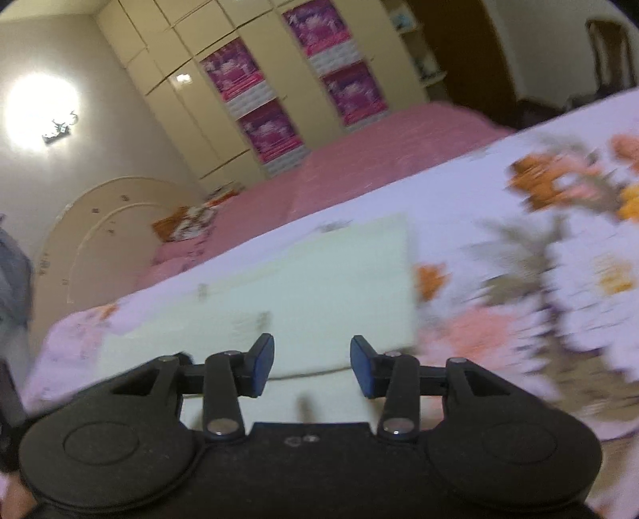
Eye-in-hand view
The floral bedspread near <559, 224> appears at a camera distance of 19 centimeters.
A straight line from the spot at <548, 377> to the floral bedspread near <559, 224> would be 14 centimeters long.
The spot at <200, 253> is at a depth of 147 centimeters.
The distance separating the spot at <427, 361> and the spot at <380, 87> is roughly 235 centimeters.
